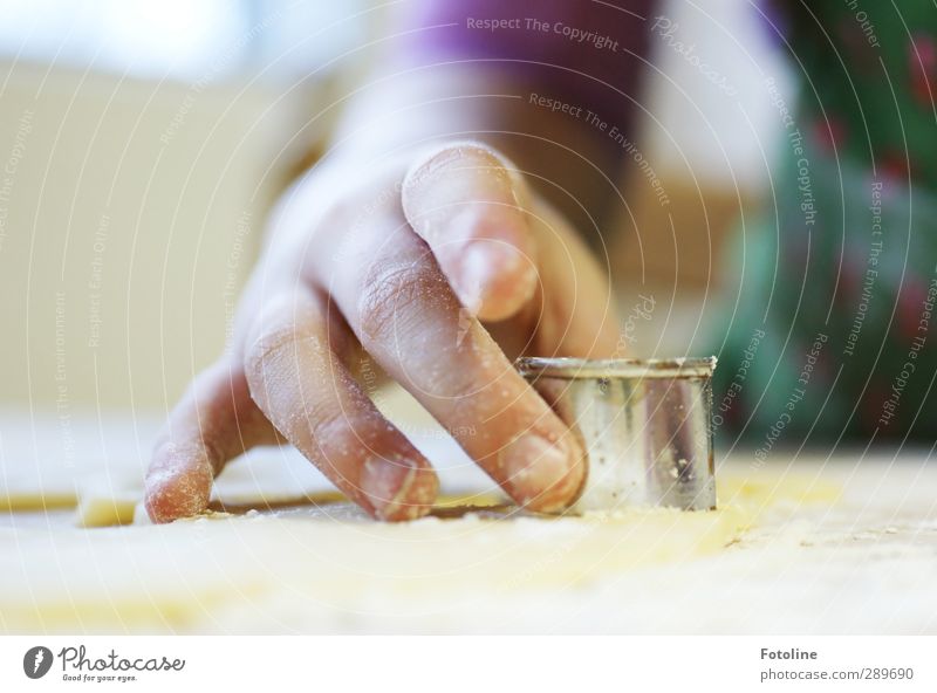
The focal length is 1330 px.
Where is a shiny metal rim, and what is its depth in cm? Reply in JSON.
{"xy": [617, 368], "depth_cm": 28.9}
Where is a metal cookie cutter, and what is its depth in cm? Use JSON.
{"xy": [635, 427], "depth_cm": 29.2}
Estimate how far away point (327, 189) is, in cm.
35.3
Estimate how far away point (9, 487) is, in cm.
32.7
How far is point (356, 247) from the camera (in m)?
0.320
